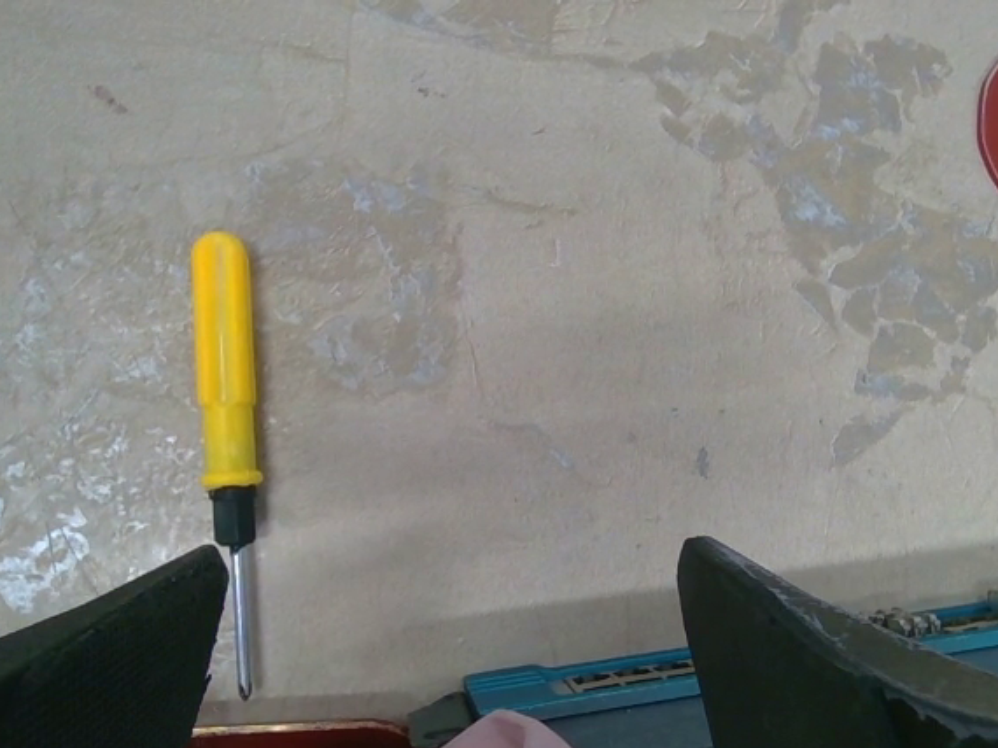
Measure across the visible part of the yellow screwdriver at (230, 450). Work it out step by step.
True size ≈ 14.9 cm
Endpoints: (218, 231), (244, 700)
Size in pixels = √((244 - 218)² + (700 - 231)²) = 470 px
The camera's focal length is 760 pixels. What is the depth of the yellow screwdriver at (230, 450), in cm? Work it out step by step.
Depth = focal length · true size / size in pixels = 760 · 14.9 / 470 = 24.1 cm
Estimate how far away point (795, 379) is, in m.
0.282
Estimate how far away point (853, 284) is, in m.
0.288
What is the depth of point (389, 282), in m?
0.260
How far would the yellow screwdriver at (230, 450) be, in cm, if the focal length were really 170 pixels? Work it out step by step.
Depth = focal length · true size / size in pixels = 170 · 14.9 / 470 = 5.4 cm
